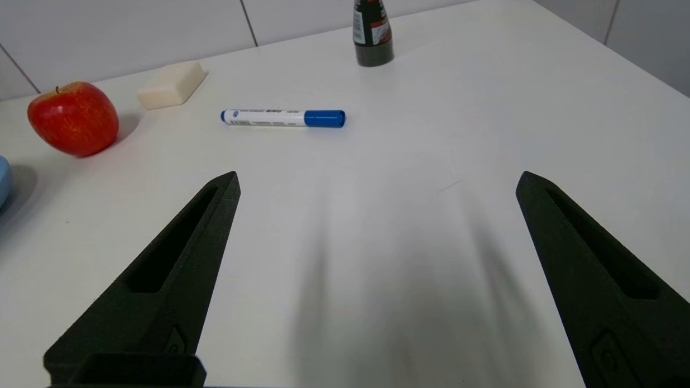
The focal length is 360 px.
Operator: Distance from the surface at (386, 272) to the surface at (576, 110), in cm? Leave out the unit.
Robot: 23.2
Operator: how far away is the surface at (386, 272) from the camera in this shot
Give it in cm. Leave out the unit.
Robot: 22.2
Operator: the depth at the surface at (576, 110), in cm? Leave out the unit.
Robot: 31.3
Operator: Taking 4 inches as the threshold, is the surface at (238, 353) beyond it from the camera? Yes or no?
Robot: yes
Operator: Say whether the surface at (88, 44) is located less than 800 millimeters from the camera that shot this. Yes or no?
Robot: yes
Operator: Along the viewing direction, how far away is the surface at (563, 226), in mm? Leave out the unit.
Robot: 103
